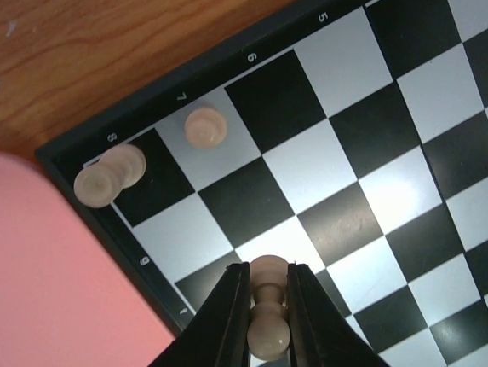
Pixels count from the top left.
To pick up the pawn at x=121, y=166, how wide is it across?
1.1cm
Between the board at x=376, y=162 and the pawn at x=121, y=166, what's closest to the camera?
The pawn
What's the straight distance from the pawn at x=121, y=166 over to the board at x=376, y=162?
10.5cm
